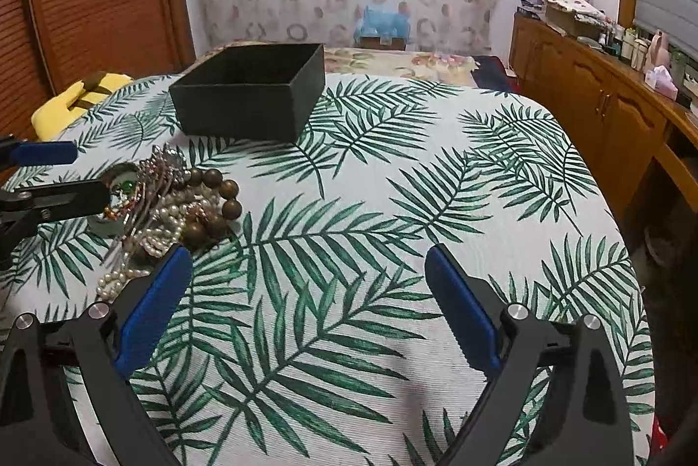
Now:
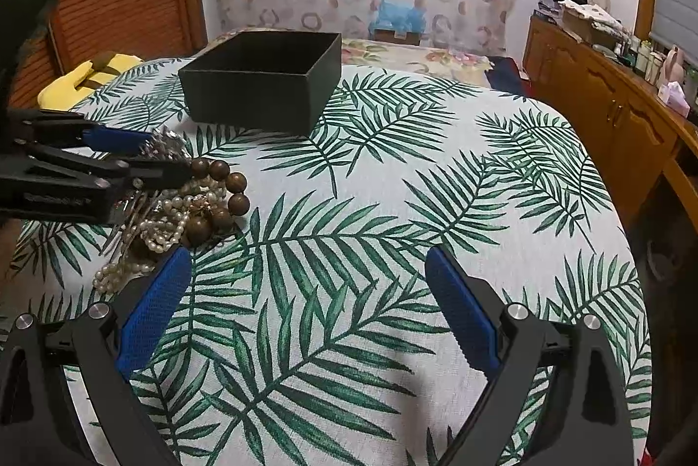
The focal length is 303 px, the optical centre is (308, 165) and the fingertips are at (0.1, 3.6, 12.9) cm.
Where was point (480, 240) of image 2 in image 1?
[464, 230]
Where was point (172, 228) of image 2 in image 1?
[169, 235]
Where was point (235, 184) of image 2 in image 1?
[228, 191]
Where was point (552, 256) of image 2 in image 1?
[538, 241]
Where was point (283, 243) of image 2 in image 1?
[275, 243]
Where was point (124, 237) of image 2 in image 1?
[125, 246]
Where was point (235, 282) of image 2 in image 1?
[231, 281]
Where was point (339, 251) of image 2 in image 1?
[328, 247]
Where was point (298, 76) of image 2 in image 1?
[282, 86]
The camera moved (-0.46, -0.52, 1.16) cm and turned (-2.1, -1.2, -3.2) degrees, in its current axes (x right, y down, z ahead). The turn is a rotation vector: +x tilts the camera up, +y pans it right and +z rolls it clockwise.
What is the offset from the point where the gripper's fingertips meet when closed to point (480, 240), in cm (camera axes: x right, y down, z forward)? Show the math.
Same point in image 1: (464, 230)
Lens distortion: too large to triangulate
Estimated depth ≈ 16.4 cm
Right of the camera ≈ 10.8 cm
Down from the camera ≈ 4.7 cm
Offset = (right, down, depth) − fingertips = (10.8, 4.7, 16.4) − (0.1, 3.6, 12.9) = (10.7, 1.1, 3.5) cm
Between the fingers? no
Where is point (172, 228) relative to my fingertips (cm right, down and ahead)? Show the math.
Same point in image 1: (169, 235)
Lens distortion: too large to triangulate
Estimated depth ≈ 16.8 cm
Right of the camera ≈ -8.3 cm
Down from the camera ≈ 3.8 cm
Offset = (right, down, depth) − fingertips = (-8.3, 3.8, 16.8) − (0.1, 3.6, 12.9) = (-8.4, 0.2, 3.9) cm
Between the fingers? no
